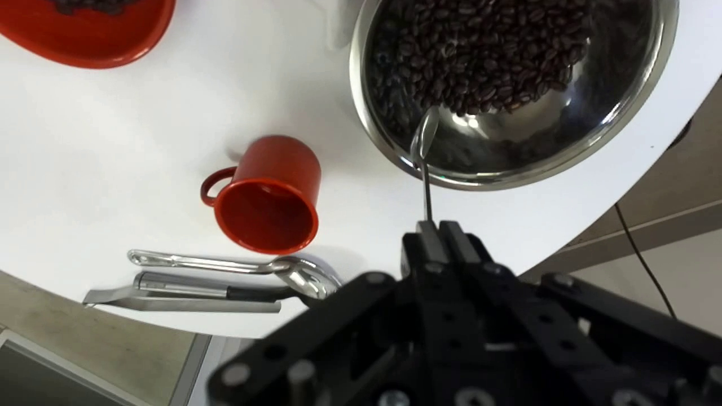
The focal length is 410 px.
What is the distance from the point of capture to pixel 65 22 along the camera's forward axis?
309 mm

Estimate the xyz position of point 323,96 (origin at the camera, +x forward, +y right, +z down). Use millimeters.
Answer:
(368, -33, -95)

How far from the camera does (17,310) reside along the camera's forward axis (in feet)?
6.68

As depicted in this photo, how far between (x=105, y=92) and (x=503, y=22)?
34.6 cm

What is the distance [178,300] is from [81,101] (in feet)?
0.93

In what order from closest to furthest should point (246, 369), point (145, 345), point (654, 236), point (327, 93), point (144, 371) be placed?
point (246, 369)
point (327, 93)
point (654, 236)
point (145, 345)
point (144, 371)

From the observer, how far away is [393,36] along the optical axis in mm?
307

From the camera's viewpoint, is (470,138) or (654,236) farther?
(654,236)

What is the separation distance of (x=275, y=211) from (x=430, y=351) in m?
0.34

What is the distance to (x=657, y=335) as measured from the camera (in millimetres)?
99

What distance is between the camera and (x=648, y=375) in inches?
3.99

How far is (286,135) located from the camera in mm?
396

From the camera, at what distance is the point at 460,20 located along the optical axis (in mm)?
303

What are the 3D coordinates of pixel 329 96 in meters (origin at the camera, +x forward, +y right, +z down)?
(0.368, -0.027, -0.095)

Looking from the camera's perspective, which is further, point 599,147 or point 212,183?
point 212,183

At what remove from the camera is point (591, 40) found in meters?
0.29

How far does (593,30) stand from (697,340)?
0.25 metres
